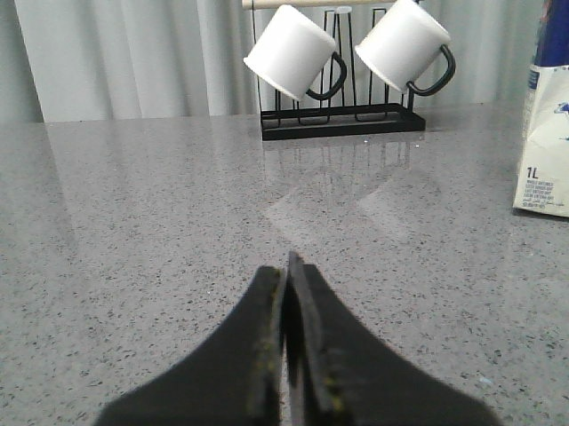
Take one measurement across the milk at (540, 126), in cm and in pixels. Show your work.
Actual size ≈ 13.8 cm
Opposite edges: (540, 23), (540, 213)
Size in pixels = 213 - 23 = 190 px
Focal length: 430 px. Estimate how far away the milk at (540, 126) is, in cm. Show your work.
Depth = focal length * actual size / size in pixels = 430 * 13.8 / 190 = 31.2 cm
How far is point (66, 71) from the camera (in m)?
0.720
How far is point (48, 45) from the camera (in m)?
0.698
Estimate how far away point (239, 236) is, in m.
0.340
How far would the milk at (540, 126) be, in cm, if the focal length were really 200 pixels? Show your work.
Depth = focal length * actual size / size in pixels = 200 * 13.8 / 190 = 14.5 cm
